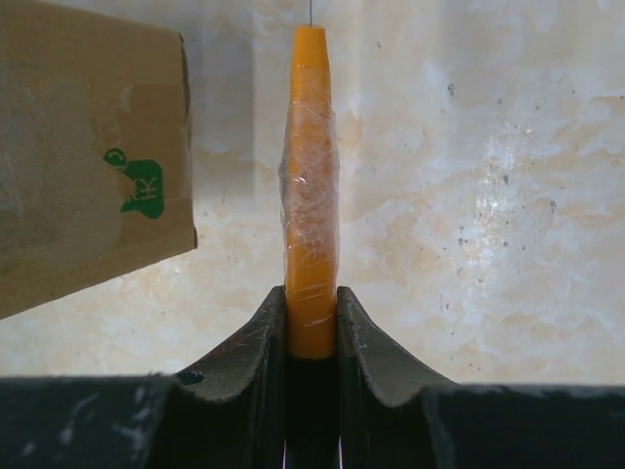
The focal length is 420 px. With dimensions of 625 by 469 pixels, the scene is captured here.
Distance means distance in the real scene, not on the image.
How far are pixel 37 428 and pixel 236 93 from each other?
0.753 ft

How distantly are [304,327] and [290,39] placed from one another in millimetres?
170

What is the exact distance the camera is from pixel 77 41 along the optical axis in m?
0.148

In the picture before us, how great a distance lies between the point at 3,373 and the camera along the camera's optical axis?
12.89 inches

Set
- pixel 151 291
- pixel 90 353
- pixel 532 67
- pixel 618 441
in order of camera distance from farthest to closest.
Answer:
pixel 90 353, pixel 151 291, pixel 532 67, pixel 618 441

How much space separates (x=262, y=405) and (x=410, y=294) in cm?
20.1

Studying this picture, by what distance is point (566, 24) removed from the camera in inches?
7.97

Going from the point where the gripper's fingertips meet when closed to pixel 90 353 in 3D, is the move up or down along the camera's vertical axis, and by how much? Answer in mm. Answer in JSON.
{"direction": "down", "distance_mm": 64}

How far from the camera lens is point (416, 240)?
245 mm

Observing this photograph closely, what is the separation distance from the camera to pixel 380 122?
23.0cm

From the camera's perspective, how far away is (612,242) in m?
0.225

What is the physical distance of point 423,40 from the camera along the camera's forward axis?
0.216 meters

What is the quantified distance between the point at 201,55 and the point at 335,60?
0.075 m

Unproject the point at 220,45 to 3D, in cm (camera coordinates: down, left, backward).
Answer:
(-10.4, 5.1, -23.4)

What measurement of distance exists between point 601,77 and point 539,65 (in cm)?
3.1

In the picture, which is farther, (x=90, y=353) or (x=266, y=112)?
(x=90, y=353)

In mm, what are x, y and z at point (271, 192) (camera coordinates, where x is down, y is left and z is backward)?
(-24, 24, -252)

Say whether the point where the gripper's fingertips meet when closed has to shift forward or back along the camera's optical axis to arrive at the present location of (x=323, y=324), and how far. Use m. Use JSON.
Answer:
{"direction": "back", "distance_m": 0.029}

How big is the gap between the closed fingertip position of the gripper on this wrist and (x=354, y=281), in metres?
0.112

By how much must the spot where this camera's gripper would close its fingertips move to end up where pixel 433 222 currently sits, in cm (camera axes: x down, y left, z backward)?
(-2.8, -6.8, -9.1)

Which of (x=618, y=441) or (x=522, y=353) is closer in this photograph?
(x=618, y=441)

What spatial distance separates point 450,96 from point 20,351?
1.134 ft

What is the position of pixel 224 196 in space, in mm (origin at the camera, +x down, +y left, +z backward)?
(-23, 53, -257)

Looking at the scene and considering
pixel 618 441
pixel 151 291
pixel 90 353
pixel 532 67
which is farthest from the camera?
pixel 90 353

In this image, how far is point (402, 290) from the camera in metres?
0.254

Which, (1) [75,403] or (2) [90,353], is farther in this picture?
(2) [90,353]

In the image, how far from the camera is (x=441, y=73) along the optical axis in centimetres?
21.8
